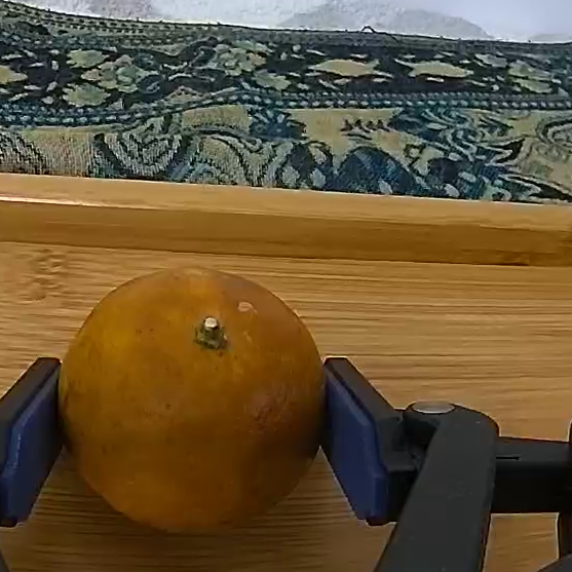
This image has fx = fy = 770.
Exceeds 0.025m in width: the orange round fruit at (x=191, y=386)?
Yes.
